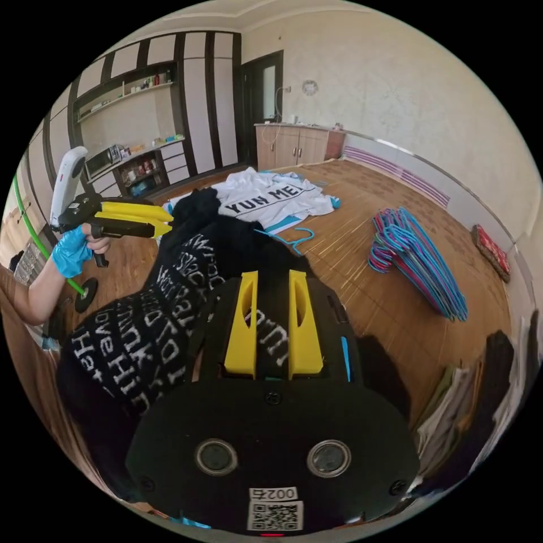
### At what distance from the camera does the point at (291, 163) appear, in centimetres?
It's roughly 184.2 cm from the lens.

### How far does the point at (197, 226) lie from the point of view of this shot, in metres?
About 0.480 m.

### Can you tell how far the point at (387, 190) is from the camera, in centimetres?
It's roughly 100.6 cm from the lens.

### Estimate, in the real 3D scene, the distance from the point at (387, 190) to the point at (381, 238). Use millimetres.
Close to 1106 mm.

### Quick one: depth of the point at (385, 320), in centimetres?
Estimated at 33.8 cm.

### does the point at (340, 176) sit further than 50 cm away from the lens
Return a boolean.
true

